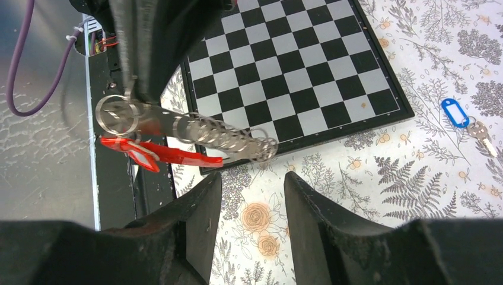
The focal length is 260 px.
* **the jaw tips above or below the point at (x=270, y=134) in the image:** Below.
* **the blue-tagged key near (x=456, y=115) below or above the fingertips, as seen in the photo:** Above.
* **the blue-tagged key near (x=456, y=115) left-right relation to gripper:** Right.
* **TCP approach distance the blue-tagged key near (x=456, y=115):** 0.19 m.
